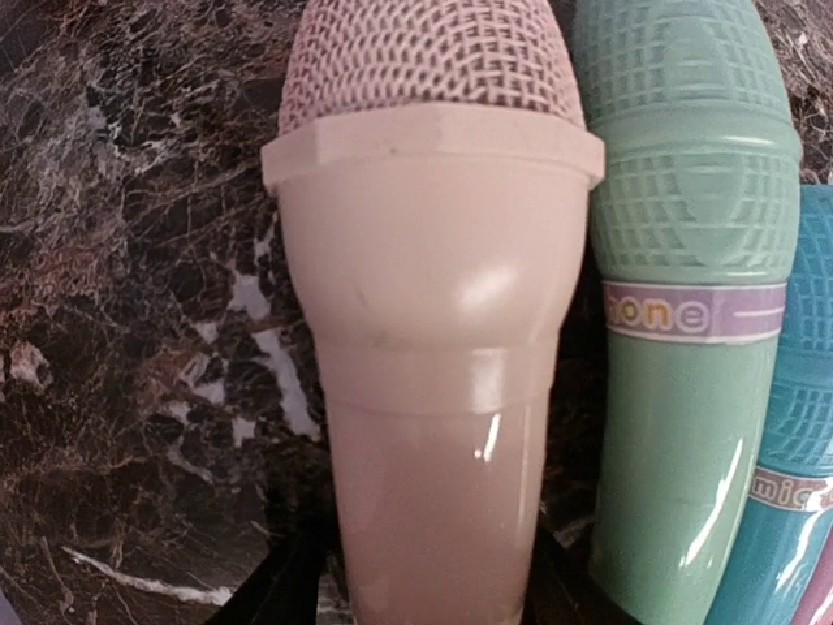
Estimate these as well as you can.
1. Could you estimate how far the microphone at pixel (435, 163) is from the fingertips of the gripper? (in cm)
8.3
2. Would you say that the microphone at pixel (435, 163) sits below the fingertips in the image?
no
